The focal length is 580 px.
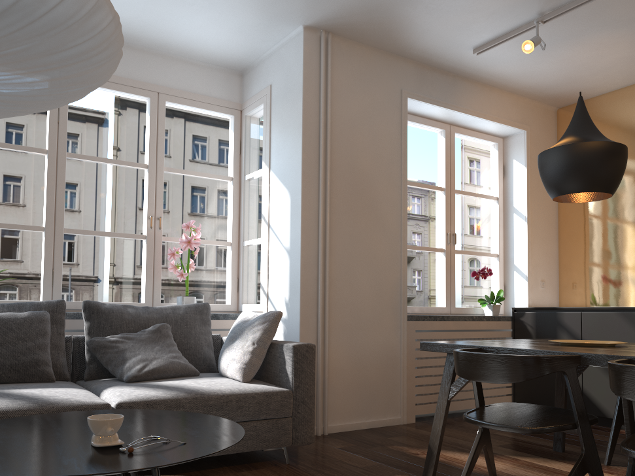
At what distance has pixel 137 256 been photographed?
52.4 meters

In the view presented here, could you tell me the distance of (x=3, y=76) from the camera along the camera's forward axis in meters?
1.62

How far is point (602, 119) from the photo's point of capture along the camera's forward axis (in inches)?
206

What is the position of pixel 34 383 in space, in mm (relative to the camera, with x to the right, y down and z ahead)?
(-1472, 755, 2948)

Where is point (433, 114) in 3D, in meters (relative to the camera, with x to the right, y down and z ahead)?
(0.96, -1.03, 4.92)

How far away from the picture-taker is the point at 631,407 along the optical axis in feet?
6.71

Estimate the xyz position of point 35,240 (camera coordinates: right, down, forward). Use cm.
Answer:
(-2569, 23, 5266)

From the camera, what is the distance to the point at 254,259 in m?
30.3

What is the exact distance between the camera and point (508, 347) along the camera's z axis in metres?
2.53

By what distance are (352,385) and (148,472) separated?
5.26ft

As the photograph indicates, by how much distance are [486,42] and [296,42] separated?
1.38 m

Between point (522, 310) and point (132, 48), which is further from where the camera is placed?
point (522, 310)

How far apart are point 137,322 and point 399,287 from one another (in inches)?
75.5

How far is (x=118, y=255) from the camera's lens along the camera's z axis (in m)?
52.0

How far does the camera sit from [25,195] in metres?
52.9

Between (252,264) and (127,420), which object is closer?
(127,420)

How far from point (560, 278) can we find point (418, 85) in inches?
90.3

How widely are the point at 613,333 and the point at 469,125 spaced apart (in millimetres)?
2123

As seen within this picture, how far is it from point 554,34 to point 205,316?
3113 millimetres

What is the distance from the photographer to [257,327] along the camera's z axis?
10.8ft

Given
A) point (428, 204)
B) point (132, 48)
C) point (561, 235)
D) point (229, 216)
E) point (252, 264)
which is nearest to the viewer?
point (132, 48)

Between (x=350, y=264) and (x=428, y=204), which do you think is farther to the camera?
(x=428, y=204)

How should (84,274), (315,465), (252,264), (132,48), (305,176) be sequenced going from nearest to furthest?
(315,465), (305,176), (132,48), (252,264), (84,274)
